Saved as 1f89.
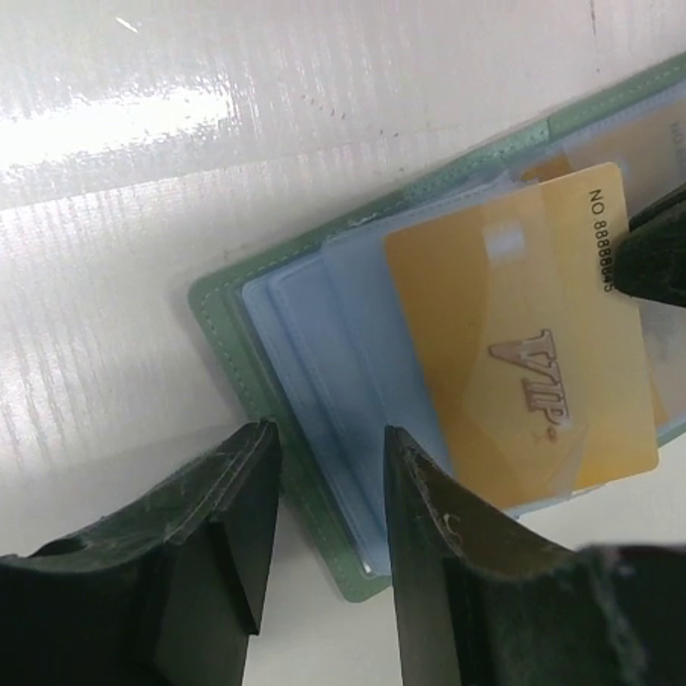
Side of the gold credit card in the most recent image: right.
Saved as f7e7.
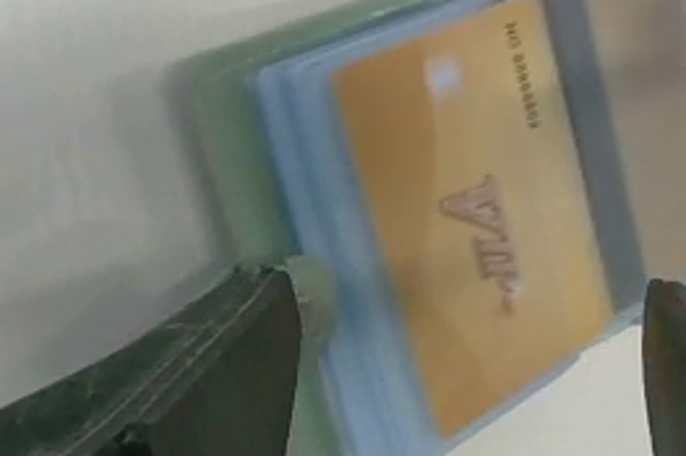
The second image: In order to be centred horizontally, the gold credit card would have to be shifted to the left.
